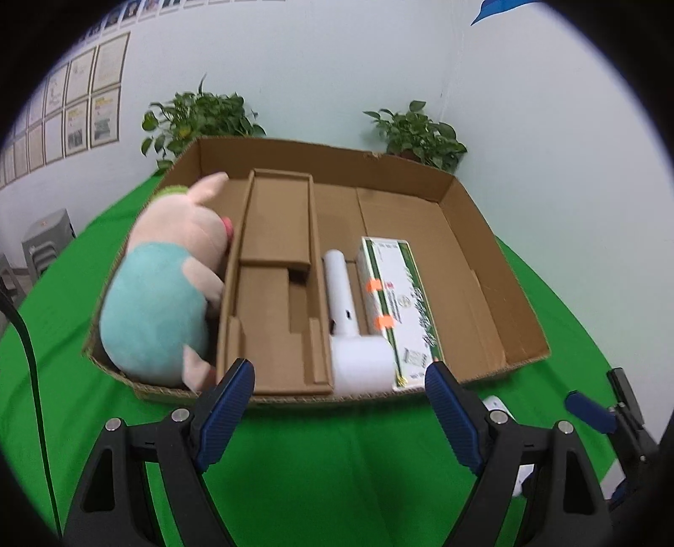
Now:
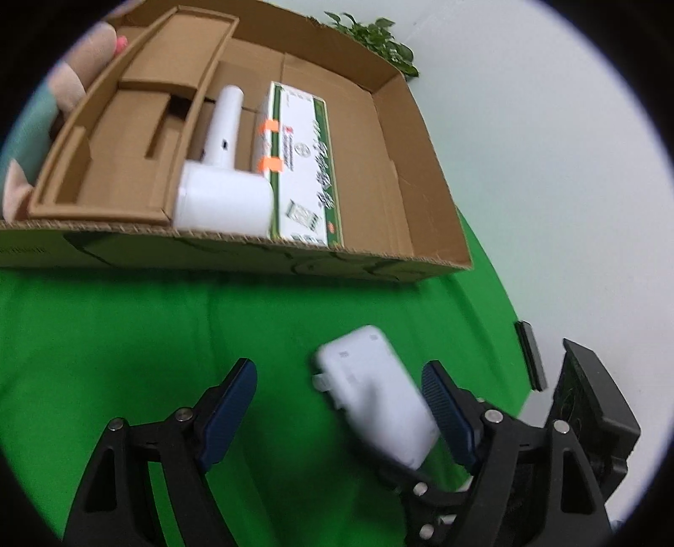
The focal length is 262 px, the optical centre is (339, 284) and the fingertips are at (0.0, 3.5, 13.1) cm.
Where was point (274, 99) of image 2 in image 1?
[370, 256]
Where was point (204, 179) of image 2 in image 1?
[346, 350]
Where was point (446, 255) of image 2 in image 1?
[529, 347]
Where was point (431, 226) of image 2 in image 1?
[514, 325]
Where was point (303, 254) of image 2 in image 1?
[421, 392]
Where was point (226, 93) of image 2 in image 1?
[331, 259]
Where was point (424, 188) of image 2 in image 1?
[503, 291]
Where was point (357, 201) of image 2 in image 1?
[452, 330]
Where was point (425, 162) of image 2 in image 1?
[498, 266]
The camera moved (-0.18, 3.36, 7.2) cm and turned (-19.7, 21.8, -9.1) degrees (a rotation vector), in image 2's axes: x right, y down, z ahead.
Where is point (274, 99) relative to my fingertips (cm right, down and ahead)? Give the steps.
Same point in image 1: (370, 256)
Lens distortion: too large to triangulate
Depth by eye ≈ 17.8 cm
Right of the camera ≈ -5.6 cm
Down from the camera ≈ -15.9 cm
Offset = (right, down, depth) − fingertips = (-5.6, -15.9, 17.8) − (0.0, 3.5, 13.1) = (-5.6, -19.4, 4.7) cm
If I closed now, would that point be between the fingertips? no
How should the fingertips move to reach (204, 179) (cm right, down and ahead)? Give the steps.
Same point in image 1: (346, 350)
Lens distortion: too large to triangulate
Depth by eye ≈ 11.5 cm
Right of the camera ≈ -7.0 cm
Down from the camera ≈ -5.5 cm
Offset = (right, down, depth) − fingertips = (-7.0, -5.5, 11.5) − (0.0, 3.5, 13.1) = (-7.0, -9.0, -1.6) cm
If I closed now, would that point be between the fingertips? no
